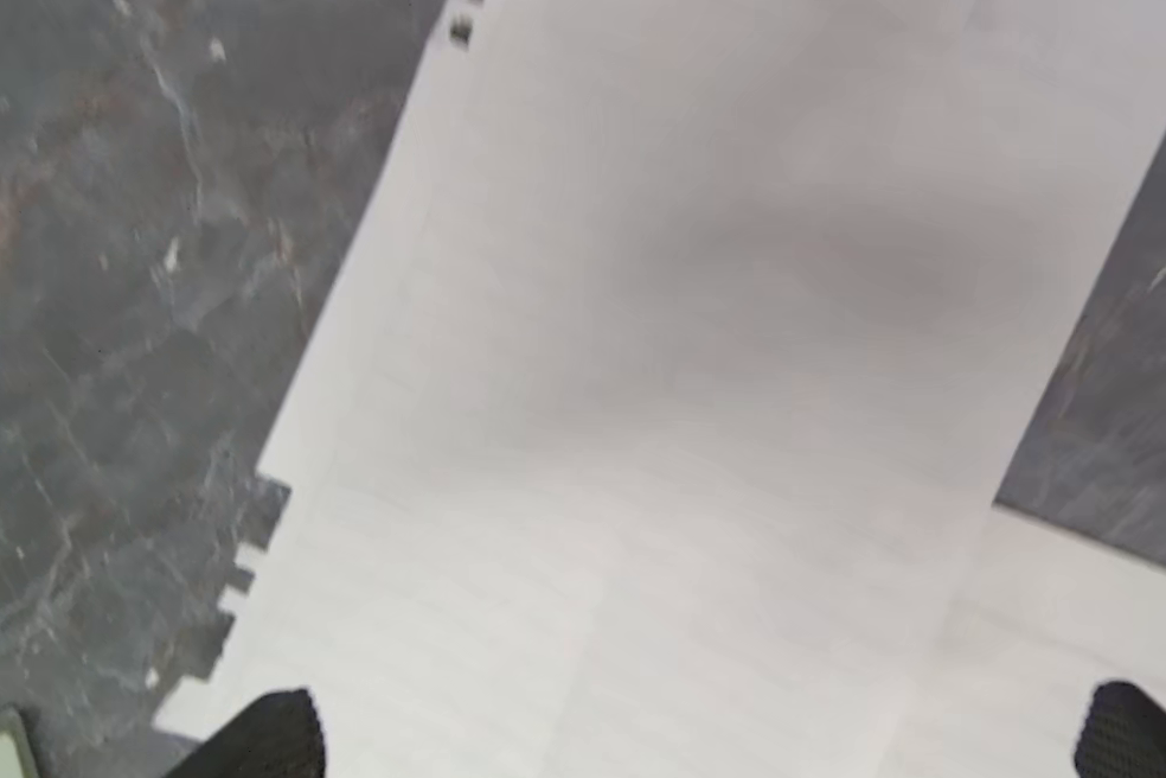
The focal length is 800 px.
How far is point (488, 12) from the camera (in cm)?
18.7
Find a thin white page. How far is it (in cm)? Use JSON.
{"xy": [790, 173], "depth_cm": 17.2}
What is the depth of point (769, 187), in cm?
17.3
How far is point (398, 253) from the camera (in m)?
0.188
